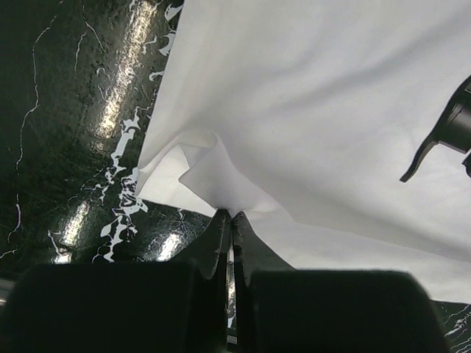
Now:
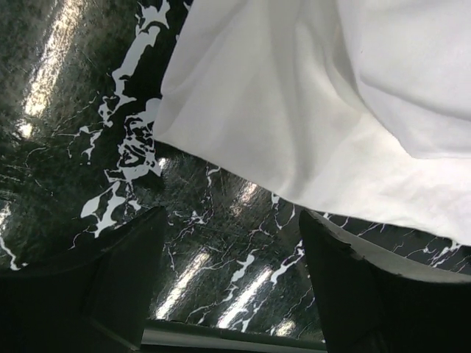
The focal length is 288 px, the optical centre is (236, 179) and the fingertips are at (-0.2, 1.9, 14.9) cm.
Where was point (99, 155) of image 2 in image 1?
[108, 200]
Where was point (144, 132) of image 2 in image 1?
[133, 186]
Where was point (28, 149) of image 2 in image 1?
[68, 197]
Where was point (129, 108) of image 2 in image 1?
[122, 173]
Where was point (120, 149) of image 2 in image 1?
[120, 196]
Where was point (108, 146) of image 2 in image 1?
[113, 195]
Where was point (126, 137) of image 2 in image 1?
[123, 189]
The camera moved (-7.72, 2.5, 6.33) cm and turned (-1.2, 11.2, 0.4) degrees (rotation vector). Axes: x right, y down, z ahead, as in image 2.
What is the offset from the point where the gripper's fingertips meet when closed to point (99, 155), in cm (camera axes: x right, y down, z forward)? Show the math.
In image 1: (108, 200)
Lens distortion: small
Corrected for the turn = (108, 200) rotated by (1.2, -11.2, -0.4) degrees = (34, 197)
Parallax in x = 34 - 99 = -65 px
Pixels from centre = 34 - 236 = -202 px
Depth = (focal length * move right - pixels from centre * move ahead) / parallax = (288 * (-7.72) - (-202) * 6.33) / (-65) = (-2223.36 - (-1278.66)) / (-65) = -944.7 / (-65) = 14.5 cm
Right of the camera = (x - centre x) * depth / focal length = (99 - 236) * 14.5 / 288 = -6.9 cm
Down from the camera = (y - centre y) * depth / focal length = (155 - 179) * 14.5 / 288 = -1.2 cm
From the fingertips = (right, down, depth) - fingertips = (-6.9, -1.2, 14.5) - (-0.2, 1.9, 14.9) = (-6.7, -3.1, -0.4) cm
Is that point where the fingertips would close? no
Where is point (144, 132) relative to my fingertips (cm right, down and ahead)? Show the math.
In image 1: (133, 186)
Lens distortion: small
Corrected for the turn = (133, 186) rotated by (1.2, -11.2, -0.4) degrees = (64, 181)
Parallax in x = 64 - 144 = -80 px
Pixels from centre = 64 - 236 = -172 px
Depth = (focal length * move right - pixels from centre * move ahead) / parallax = (288 * (-7.72) - (-172) * 6.33) / (-80) = (-2223.36 - (-1088.76)) / (-80) = -1134.6 / (-80) = 14.2 cm
Right of the camera = (x - centre x) * depth / focal length = (144 - 236) * 14.2 / 288 = -4.5 cm
Down from the camera = (y - centre y) * depth / focal length = (132 - 179) * 14.2 / 288 = -2.3 cm
From the fingertips = (right, down, depth) - fingertips = (-4.5, -2.3, 14.2) - (-0.2, 1.9, 14.9) = (-4.3, -4.2, -0.7) cm
Is that point where the fingertips would close? no
